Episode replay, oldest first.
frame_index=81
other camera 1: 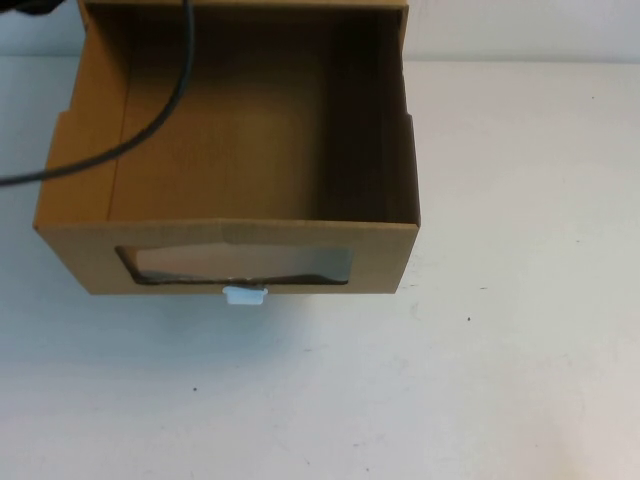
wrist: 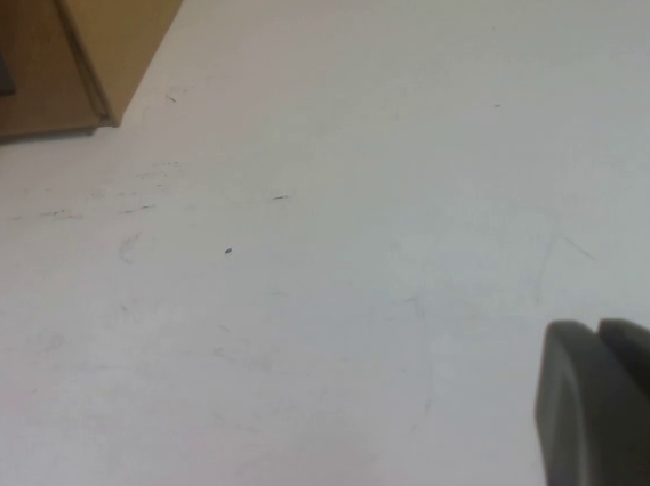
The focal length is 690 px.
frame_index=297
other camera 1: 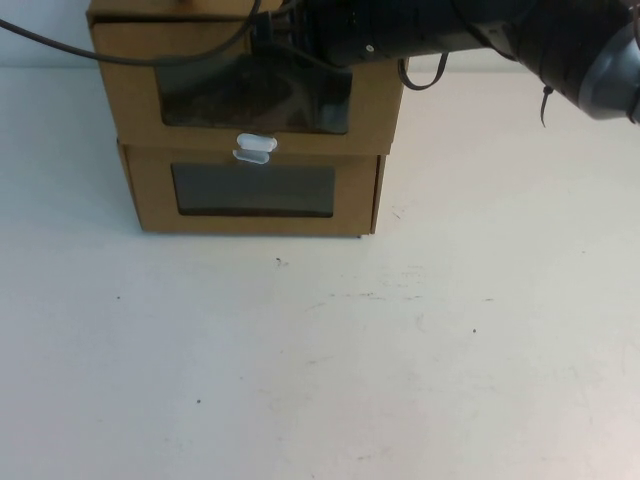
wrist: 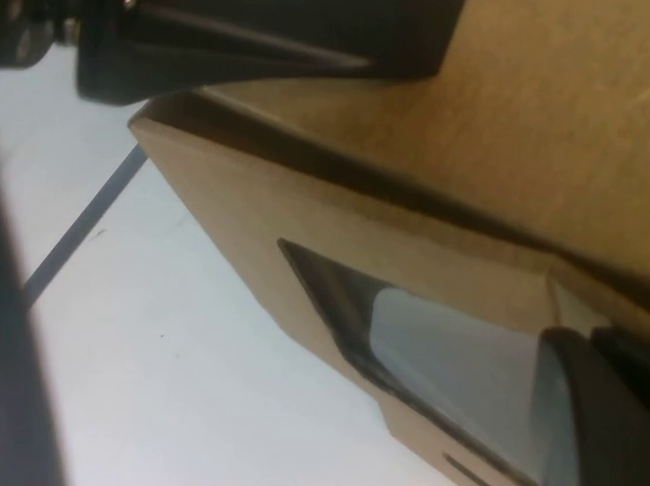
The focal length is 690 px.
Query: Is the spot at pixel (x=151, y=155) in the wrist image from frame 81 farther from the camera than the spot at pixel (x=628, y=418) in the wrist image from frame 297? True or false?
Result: True.
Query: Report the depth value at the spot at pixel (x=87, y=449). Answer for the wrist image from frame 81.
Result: 27.6 centimetres.
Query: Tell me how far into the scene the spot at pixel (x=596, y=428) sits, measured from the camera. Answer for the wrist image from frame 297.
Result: 8.1 centimetres.
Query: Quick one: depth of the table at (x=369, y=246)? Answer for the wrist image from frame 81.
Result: 34.0 centimetres.
